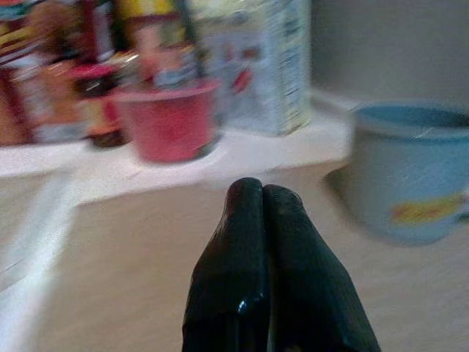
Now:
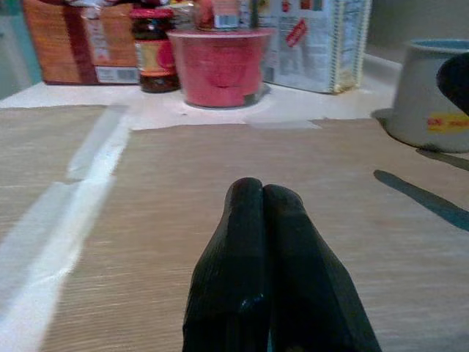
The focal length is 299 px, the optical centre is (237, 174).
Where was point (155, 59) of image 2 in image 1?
[101, 115]
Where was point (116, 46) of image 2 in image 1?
[57, 104]
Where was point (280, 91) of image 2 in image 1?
[231, 137]
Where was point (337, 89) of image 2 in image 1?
[287, 130]
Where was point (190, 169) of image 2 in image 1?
[145, 247]
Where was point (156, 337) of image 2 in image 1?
out of view
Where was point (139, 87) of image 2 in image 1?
[86, 143]
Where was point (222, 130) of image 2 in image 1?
[176, 192]
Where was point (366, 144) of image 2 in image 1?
[320, 194]
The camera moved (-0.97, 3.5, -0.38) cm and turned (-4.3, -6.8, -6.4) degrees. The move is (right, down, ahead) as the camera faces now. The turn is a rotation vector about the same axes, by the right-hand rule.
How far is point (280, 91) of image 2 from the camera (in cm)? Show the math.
Match in image 1: (231, 137)
Lens distortion: small
Without the rotation = (231, 137) rotated by (4.3, 6.8, 6.4) degrees = (272, 115)
Shift in y = 115 - 91 = 24 px
Pixels from centre = 115 - 174 = -59 px
Depth = (focal length * move down - pixels from centre * move ahead) / shift = (299 * 3.5 - (-59) * (-0.38)) / 24 = (1046.5 - 22.42) / 24 = 1024.08 / 24 = 42.7 cm
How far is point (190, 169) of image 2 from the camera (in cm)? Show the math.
Match in image 1: (145, 247)
Lens distortion: small
Without the rotation = (145, 247) rotated by (4.3, 6.8, 6.4) degrees = (178, 214)
Shift in y = 214 - 169 = 45 px
Pixels from centre = 214 - 174 = 40 px
Depth = (focal length * move down - pixels from centre * move ahead) / shift = (299 * 3.5 - 40 * (-0.38)) / 45 = (1046.5 - (-15.2)) / 45 = 1061.7 / 45 = 23.6 cm
